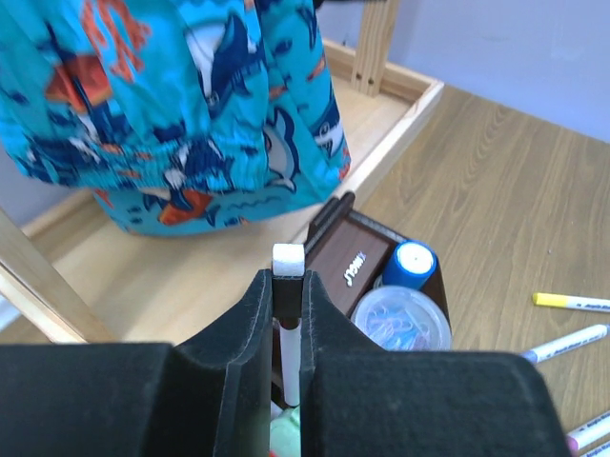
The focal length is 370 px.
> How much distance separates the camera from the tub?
Roughly 24.0 cm.
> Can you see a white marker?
Yes.
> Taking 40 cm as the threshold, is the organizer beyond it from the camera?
No.
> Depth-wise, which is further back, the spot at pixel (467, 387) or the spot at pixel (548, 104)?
The spot at pixel (548, 104).
